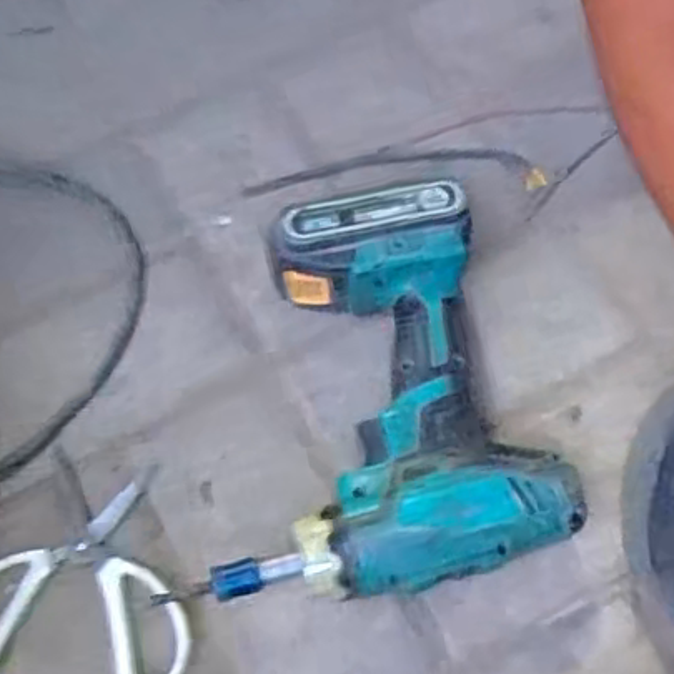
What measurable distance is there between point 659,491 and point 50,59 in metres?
0.481

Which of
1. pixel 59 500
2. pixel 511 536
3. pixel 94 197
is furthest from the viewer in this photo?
pixel 94 197

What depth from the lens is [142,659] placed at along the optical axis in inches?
18.62

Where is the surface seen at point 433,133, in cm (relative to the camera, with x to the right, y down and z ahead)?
(6.1, -12.9, 63.1)

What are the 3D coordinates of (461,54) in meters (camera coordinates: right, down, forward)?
(0.083, -0.188, 0.665)

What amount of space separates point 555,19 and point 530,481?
34.3 cm

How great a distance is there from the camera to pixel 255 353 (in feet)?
1.806

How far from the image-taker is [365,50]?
0.667 meters

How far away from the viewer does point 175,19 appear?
0.673 m

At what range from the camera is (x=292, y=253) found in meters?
0.518

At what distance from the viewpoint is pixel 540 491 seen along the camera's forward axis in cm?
46.4

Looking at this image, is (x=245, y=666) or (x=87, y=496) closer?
(x=245, y=666)

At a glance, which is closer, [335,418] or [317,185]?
[335,418]

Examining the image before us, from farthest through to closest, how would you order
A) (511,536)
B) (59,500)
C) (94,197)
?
(94,197), (59,500), (511,536)

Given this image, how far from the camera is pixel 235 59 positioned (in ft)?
2.143

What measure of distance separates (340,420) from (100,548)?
149mm

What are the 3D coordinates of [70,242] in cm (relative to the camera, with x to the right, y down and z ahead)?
(-16.2, -5.8, 58.6)

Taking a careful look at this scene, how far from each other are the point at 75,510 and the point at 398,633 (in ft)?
0.617

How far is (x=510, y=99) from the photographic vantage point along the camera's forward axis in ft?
2.102

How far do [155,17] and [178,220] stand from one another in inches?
6.61

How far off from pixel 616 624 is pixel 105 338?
0.323 metres

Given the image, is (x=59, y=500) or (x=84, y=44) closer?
(x=59, y=500)

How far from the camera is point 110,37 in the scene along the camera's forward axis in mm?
672
